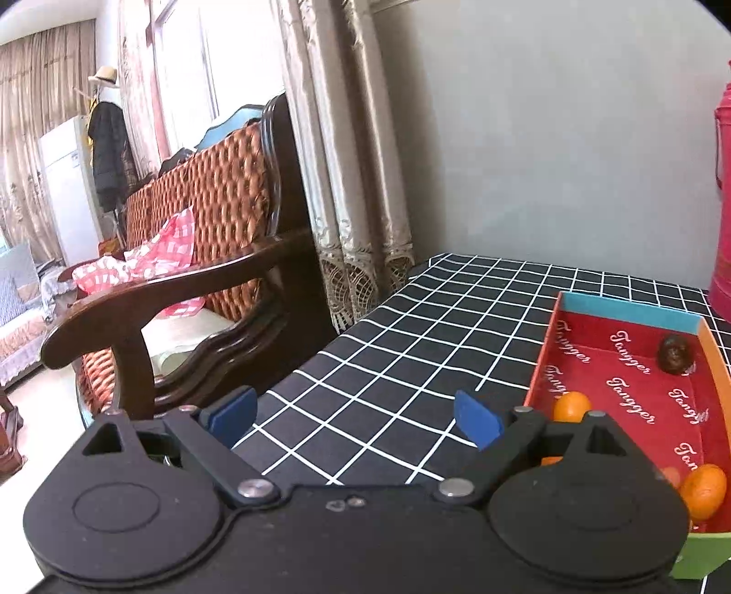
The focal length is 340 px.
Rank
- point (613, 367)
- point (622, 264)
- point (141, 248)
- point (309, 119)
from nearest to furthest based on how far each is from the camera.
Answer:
point (613, 367)
point (622, 264)
point (309, 119)
point (141, 248)

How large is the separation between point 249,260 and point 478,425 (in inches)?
22.24

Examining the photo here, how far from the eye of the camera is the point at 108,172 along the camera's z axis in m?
1.452

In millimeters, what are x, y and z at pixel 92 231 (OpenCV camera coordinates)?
(-2089, -614, 2015)

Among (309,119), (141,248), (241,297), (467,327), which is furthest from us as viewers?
(141,248)

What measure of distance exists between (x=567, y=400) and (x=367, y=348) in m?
0.224

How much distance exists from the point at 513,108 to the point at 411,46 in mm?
237

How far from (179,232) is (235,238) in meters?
0.340

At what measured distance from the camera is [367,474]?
22.5 cm

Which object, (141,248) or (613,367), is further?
(141,248)

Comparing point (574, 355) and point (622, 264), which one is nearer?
point (574, 355)

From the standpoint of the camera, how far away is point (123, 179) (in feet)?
4.963

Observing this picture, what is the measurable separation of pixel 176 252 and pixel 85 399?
0.556 m

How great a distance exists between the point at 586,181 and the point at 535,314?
26.7 cm

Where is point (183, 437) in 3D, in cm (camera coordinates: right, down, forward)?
(-4.4, 3.2, 7.3)

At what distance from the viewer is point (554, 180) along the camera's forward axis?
0.467 m

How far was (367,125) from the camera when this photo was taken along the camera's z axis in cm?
54.5

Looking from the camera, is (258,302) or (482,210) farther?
(258,302)

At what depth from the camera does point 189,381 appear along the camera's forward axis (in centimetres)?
59.2

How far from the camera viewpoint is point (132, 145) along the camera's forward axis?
145.3 centimetres

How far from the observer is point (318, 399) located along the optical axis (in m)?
0.311

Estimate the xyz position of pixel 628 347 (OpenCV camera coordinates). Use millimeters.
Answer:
(273, 38, 264)

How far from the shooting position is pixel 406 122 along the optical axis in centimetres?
59.0
